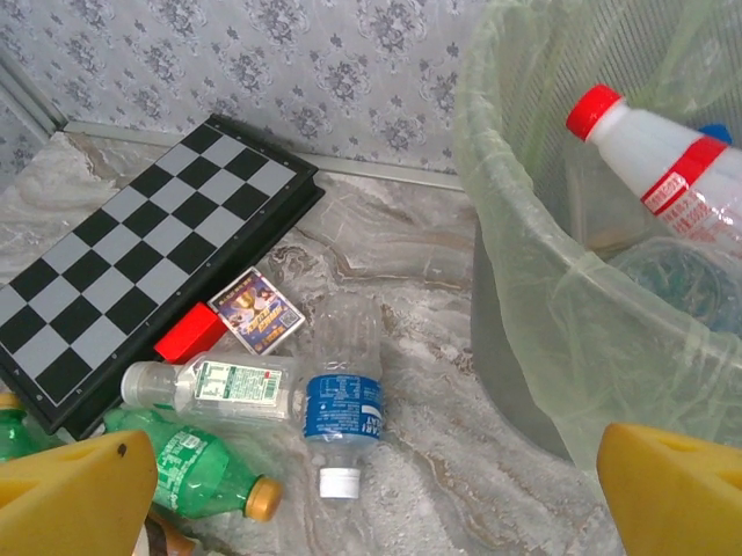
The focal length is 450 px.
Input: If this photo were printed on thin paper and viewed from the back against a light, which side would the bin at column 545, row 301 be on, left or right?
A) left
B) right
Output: A
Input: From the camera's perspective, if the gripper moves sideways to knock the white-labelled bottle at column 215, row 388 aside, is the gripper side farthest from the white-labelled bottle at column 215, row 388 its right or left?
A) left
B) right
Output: B
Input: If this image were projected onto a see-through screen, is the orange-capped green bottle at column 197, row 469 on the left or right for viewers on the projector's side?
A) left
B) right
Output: A
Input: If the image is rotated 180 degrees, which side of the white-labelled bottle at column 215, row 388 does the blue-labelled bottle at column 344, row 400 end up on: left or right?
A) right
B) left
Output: B
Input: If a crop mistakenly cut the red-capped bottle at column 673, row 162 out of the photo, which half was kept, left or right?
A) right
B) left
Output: B
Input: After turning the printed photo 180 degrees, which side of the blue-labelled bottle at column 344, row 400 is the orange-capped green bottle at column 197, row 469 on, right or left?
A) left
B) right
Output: B
